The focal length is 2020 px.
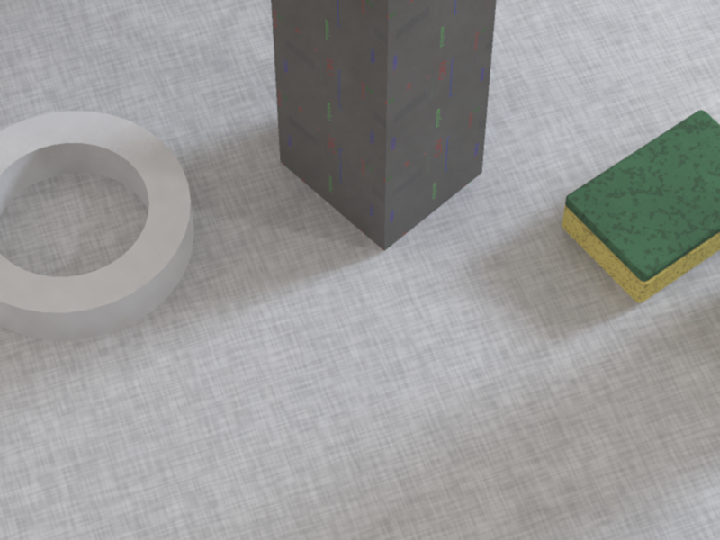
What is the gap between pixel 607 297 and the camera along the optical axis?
937 mm

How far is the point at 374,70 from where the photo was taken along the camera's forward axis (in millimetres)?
847

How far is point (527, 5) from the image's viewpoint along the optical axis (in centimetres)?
103.4

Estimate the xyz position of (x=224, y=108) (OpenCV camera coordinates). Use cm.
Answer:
(-6.7, -8.0, 99.8)

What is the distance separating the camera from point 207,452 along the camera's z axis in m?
0.892

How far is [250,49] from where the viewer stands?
1.019 m

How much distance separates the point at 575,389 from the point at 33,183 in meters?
0.279

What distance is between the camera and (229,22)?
3.374 ft

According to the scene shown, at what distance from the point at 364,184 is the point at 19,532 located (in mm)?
219

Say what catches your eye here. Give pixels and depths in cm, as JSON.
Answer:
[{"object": "sponge", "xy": [653, 209], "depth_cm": 93.4}]

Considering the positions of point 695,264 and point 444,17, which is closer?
point 444,17

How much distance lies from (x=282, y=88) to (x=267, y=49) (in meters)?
0.097

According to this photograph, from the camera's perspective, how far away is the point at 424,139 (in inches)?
35.62

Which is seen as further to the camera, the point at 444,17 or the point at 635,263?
the point at 635,263

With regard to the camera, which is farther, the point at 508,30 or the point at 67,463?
the point at 508,30

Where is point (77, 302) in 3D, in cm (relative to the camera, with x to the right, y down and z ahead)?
(-12.7, 1.5, 90.7)

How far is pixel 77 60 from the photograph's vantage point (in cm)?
101.5

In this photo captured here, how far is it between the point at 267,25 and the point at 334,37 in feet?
0.580
